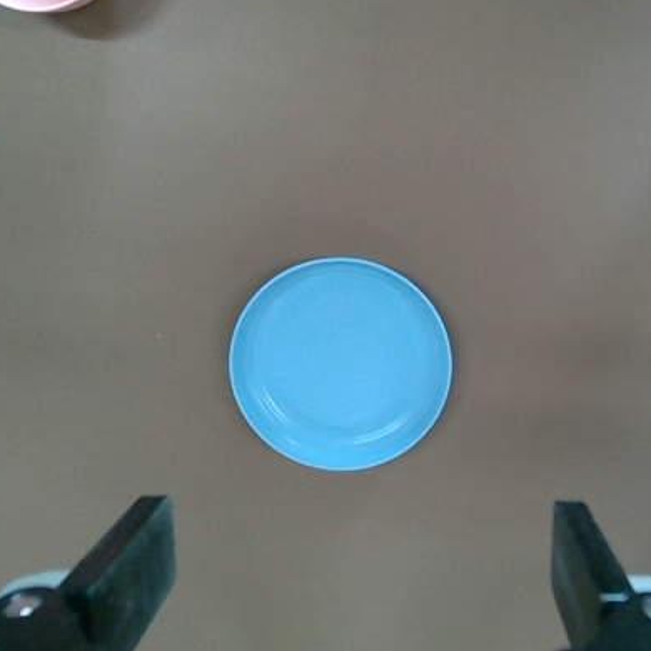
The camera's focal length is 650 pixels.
Q1. Does a 10 cm opening suffice to grasp the blue plate across its width?
A1. no

Q2. Tell me the distance from the viewpoint to the blue plate.
A2. 59.7 cm

